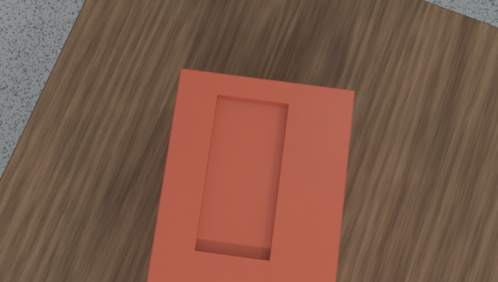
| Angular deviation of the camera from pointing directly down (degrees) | 9 |
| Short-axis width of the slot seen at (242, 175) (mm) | 35 |
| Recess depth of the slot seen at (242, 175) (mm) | 4 |
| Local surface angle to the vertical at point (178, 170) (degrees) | 90 |
